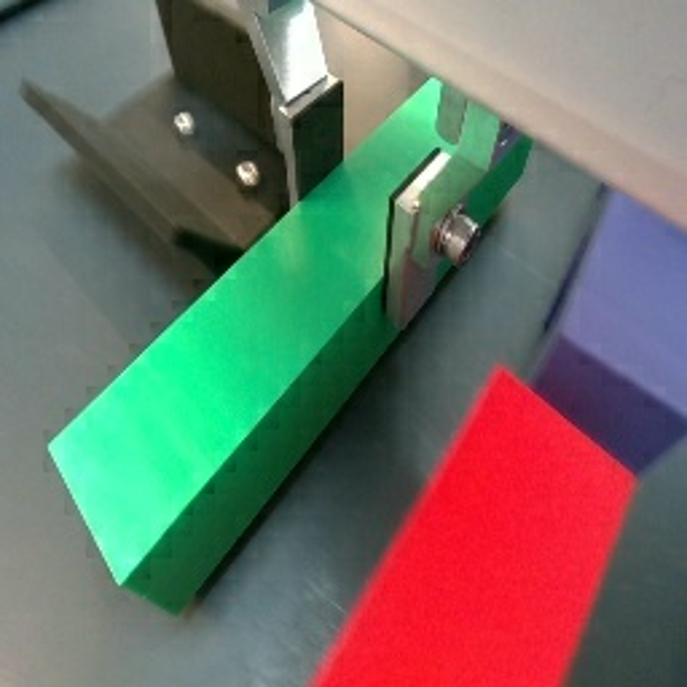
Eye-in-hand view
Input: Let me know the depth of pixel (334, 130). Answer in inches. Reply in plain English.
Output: Looking through the camera, pixel (334, 130) is about 6.2 inches away.
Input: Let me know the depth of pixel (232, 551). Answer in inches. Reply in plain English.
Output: Looking through the camera, pixel (232, 551) is about 5.6 inches away.
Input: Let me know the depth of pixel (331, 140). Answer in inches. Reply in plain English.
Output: Looking through the camera, pixel (331, 140) is about 6.3 inches away.
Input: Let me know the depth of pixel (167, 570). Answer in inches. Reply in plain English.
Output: Looking through the camera, pixel (167, 570) is about 4.7 inches away.
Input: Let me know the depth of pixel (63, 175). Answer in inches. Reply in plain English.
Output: Looking through the camera, pixel (63, 175) is about 8.9 inches away.
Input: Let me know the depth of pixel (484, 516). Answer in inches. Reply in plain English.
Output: Looking through the camera, pixel (484, 516) is about 3.0 inches away.
